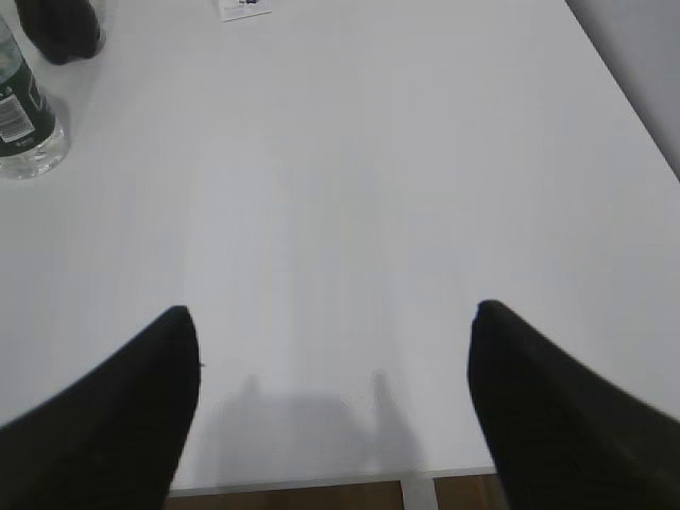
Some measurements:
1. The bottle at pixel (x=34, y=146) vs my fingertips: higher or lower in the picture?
higher
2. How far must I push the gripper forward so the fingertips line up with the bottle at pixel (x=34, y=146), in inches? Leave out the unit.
9.7
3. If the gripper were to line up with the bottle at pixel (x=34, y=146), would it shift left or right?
left
